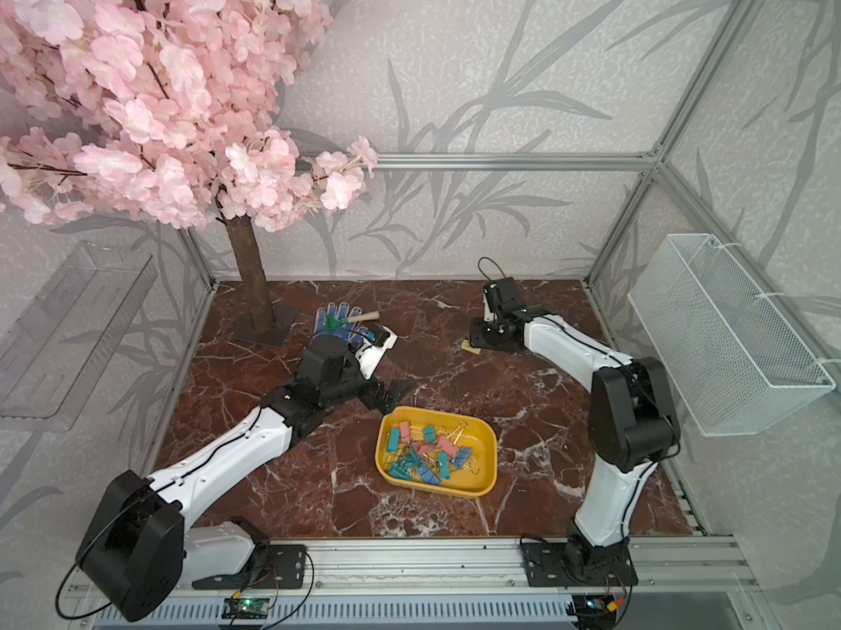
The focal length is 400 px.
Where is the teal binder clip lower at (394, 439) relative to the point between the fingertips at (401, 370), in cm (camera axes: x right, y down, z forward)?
-1.0, 16.6, 10.1
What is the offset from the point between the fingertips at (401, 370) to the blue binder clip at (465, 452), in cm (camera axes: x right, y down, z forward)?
14.4, 19.1, 8.9
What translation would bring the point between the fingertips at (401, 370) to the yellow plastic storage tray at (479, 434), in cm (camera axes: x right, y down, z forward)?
18.0, 15.9, 11.4
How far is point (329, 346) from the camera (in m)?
0.63
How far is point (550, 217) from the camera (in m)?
1.12
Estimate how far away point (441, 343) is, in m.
1.09
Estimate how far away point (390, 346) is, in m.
0.70
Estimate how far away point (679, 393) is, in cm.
75.6
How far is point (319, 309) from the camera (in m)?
1.16
